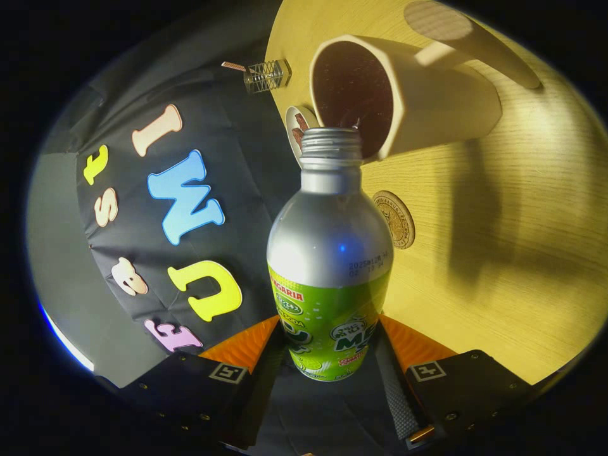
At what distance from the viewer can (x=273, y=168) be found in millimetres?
725

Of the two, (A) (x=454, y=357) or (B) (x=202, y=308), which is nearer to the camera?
(A) (x=454, y=357)

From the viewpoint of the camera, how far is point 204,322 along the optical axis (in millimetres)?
804

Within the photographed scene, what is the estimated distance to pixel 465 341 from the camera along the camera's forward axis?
0.181m

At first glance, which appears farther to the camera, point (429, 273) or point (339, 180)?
point (429, 273)

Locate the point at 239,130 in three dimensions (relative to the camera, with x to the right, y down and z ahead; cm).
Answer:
(-25.3, -42.1, 67.7)

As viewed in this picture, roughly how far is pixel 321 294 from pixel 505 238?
6.21 inches

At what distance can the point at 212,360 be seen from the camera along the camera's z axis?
7.2 centimetres

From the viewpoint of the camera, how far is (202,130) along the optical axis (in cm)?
65.6

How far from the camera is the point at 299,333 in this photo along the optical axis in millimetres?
101

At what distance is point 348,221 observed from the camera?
0.080 m

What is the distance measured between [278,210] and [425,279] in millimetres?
593

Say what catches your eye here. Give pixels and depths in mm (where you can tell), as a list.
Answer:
- silver bottle (328,253): 78 mm
- cream cup (424,104)
- wooden table (519,253)
- round coaster (396,218)

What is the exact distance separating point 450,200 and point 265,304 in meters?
0.836

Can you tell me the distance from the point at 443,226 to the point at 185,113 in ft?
3.126

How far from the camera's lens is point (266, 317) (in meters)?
0.830

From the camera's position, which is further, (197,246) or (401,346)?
(197,246)

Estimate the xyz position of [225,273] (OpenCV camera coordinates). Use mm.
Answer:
(-321, 206, 776)
